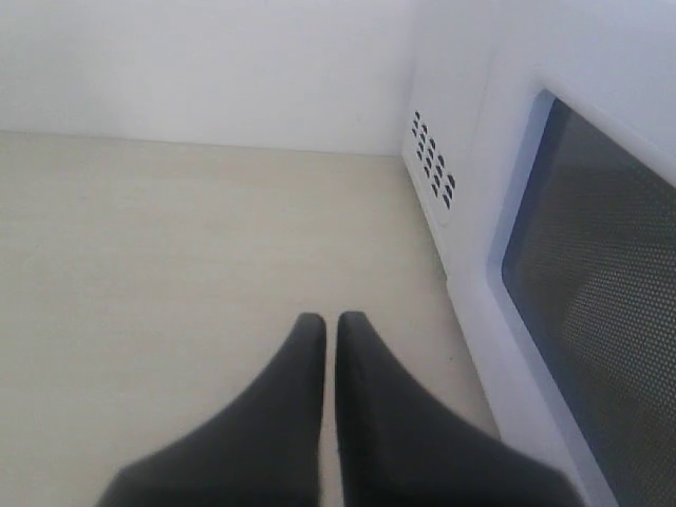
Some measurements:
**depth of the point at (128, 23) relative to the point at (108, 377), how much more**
Approximately 21 cm

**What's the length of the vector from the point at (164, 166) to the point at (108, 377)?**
Approximately 31 cm

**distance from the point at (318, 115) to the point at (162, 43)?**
Approximately 19 cm

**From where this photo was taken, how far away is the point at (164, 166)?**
Approximately 59 cm

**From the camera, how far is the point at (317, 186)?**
Approximately 59 cm

